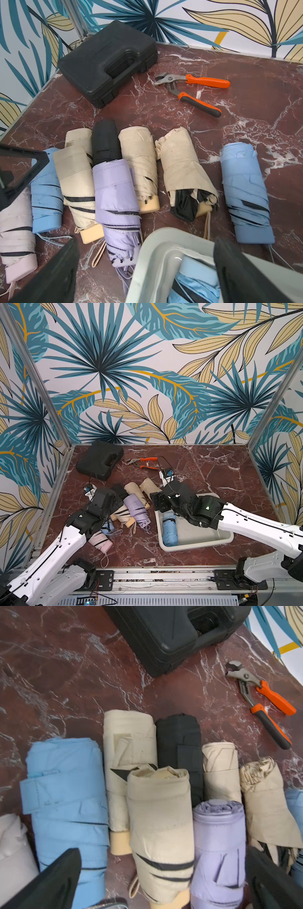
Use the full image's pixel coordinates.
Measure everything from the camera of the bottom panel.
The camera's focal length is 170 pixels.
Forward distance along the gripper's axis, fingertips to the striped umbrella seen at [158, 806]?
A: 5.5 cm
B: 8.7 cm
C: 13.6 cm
A: 5.5 cm
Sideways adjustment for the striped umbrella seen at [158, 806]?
left: 0.2 cm
